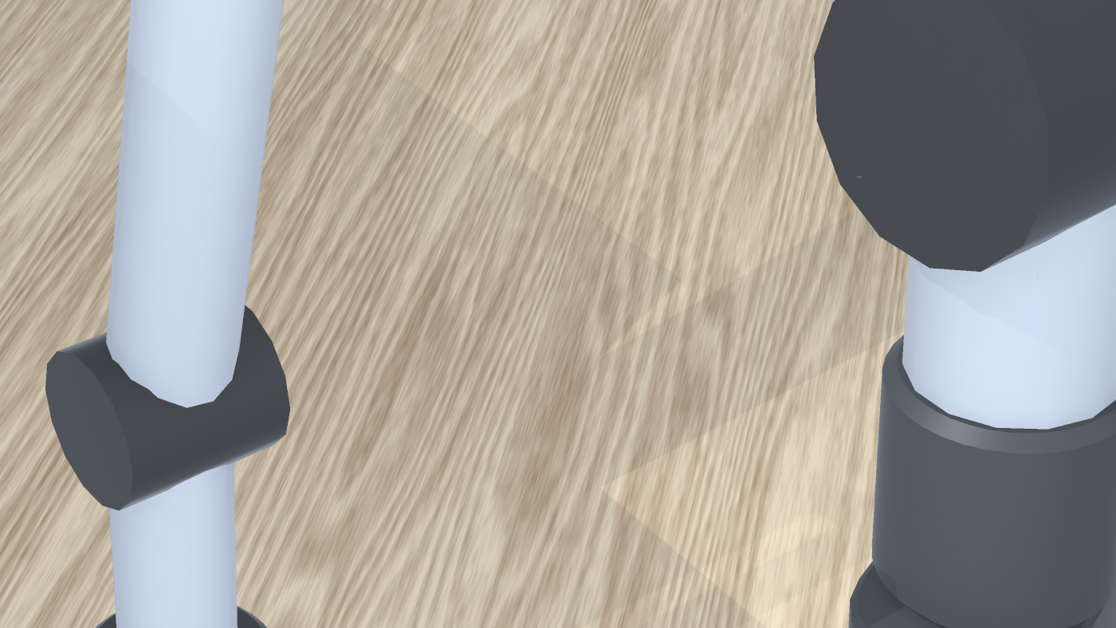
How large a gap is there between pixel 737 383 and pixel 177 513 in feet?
1.25

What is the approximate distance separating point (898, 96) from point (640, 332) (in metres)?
0.76

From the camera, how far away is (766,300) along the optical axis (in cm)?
124.9

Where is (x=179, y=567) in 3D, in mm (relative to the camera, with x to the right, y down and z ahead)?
(-142, 95, 900)

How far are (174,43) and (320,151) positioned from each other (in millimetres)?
599

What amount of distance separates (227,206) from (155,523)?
0.500 feet

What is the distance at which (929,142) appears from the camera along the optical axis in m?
0.46

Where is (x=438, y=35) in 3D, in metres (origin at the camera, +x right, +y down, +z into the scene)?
(-0.073, -0.169, 1.460)

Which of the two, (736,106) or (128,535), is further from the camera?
(736,106)

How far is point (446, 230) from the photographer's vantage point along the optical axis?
1284 mm

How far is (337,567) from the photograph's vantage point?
1.06m

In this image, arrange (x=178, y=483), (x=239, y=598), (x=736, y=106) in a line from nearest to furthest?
1. (x=178, y=483)
2. (x=239, y=598)
3. (x=736, y=106)

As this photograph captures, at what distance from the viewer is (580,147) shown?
1.36m

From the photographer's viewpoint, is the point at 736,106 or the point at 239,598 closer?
the point at 239,598

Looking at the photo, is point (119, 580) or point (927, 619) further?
point (119, 580)

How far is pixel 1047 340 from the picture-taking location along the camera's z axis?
48.5 cm

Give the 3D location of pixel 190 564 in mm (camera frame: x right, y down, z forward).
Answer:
(-138, 94, 902)

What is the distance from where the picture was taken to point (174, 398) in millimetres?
850

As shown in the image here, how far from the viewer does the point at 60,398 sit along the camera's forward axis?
875mm

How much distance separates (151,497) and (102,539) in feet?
0.64

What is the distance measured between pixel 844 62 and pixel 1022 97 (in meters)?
0.05

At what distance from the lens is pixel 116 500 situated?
2.840ft

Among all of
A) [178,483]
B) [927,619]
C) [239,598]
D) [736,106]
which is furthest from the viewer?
[736,106]
